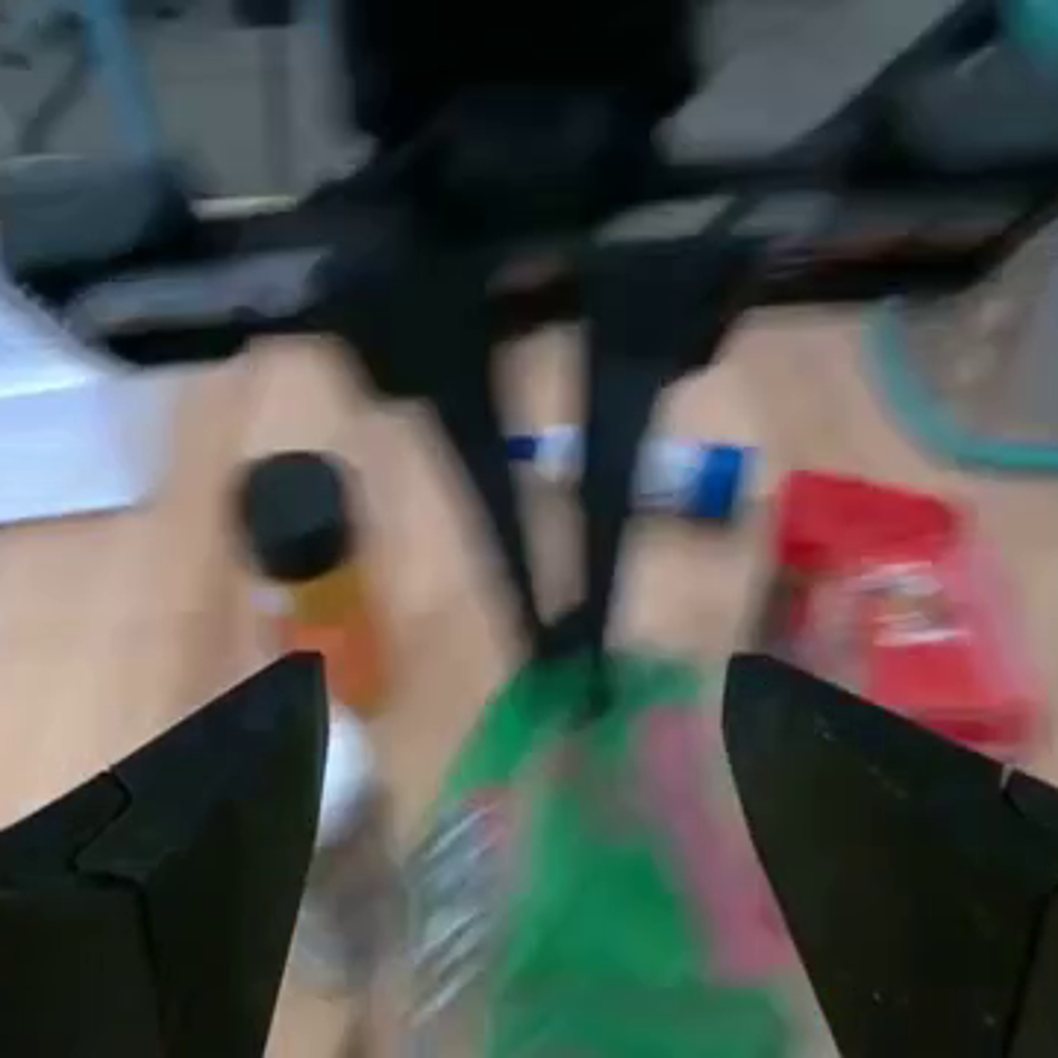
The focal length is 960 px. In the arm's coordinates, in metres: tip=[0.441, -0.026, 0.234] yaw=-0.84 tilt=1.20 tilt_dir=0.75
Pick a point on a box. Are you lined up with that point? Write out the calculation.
Box: at (592, 839)
Spot straight below the gripper: (535, 849)
Error right in the image ~ 0.008 m
Error up in the image ~ 0.001 m
Image right, in the arm's axes = (cos(yaw), sin(yaw)) = (cos(-0.84), sin(-0.84)) = (0.667, -0.745)
Image up, in the arm's axes = (-sin(yaw), cos(yaw)) = (0.745, 0.667)
Move = error right * image right + error up * image up = 0.008 * (0.667, -0.745) + 0.001 * (0.745, 0.667) = (0.006, -0.005) m
Target = tip + move = (0.441, -0.026) + (0.006, -0.005) = (0.447, -0.031) m
Distance to move = sqrt(0.006**2 + (-0.005)**2) = 0.008 m
Lined up (within 0.02 m)? 0.008 < 0.02, so yes
